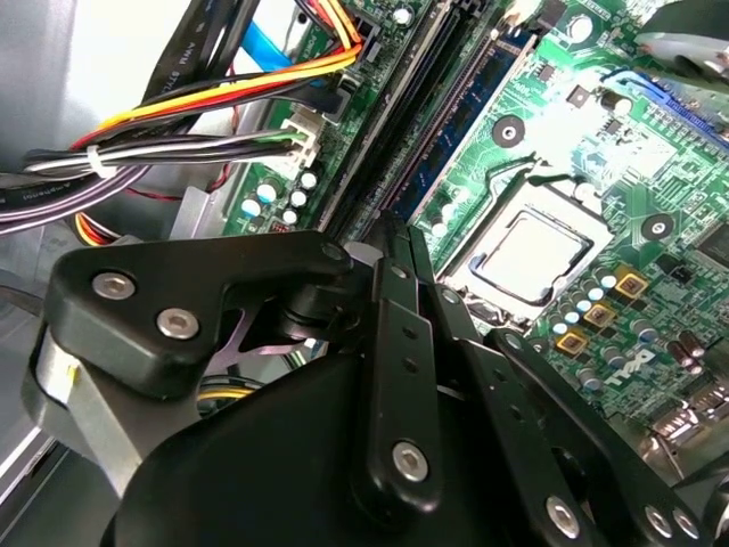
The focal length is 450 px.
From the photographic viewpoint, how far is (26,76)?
0.19 meters

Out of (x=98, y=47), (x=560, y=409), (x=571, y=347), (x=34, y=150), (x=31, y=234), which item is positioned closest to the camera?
(x=560, y=409)

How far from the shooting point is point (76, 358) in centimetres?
7.0

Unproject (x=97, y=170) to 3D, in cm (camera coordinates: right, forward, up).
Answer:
(-7.7, 12.9, 2.9)

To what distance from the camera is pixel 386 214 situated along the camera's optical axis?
0.16 m

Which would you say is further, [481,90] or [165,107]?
[481,90]

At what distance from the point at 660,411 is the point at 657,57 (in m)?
0.18

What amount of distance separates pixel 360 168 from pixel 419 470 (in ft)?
0.43

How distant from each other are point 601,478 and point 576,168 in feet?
0.40

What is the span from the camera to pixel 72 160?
12.4 centimetres

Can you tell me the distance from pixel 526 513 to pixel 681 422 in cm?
22.2

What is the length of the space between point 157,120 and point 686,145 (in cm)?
18.1

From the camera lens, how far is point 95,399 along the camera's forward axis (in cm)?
6.7

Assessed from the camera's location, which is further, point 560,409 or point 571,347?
point 571,347

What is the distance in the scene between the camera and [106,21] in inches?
6.88

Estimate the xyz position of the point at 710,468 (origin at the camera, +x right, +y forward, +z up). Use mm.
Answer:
(138, 178, -79)

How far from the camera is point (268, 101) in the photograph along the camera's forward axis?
6.88 inches

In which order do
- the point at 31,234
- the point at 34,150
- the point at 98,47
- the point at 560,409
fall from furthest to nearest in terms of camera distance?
the point at 98,47
the point at 31,234
the point at 34,150
the point at 560,409

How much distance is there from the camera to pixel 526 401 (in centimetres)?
8.9

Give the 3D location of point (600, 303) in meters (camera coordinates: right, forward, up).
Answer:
(0.104, 0.196, -0.014)

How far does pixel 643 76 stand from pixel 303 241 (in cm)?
12.2

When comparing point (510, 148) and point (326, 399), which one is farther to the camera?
point (510, 148)

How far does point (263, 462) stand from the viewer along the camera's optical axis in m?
0.06
